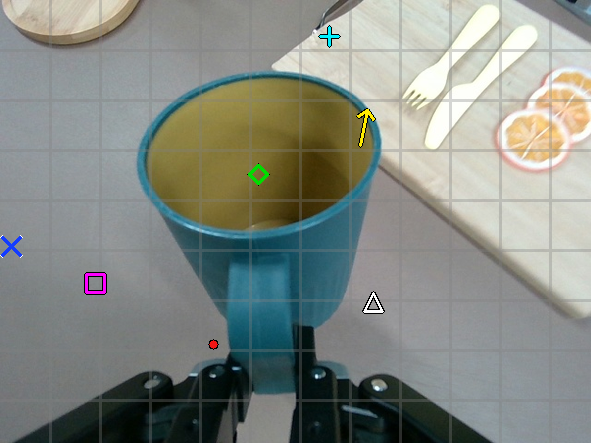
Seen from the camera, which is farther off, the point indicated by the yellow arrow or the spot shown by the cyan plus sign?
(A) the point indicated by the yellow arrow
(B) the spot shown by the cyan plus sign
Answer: (B) the spot shown by the cyan plus sign
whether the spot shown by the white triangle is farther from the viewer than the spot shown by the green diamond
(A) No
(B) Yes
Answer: (B) Yes
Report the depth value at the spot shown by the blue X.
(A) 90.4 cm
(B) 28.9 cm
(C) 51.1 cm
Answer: (B) 28.9 cm
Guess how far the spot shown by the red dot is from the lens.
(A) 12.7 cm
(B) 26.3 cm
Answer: (B) 26.3 cm
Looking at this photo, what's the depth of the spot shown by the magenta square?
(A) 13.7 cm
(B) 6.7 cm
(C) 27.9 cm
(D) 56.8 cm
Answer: (C) 27.9 cm
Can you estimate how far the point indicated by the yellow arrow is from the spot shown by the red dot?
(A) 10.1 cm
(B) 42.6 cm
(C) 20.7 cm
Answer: (C) 20.7 cm
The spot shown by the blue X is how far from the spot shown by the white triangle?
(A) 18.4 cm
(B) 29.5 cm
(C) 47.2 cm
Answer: (B) 29.5 cm
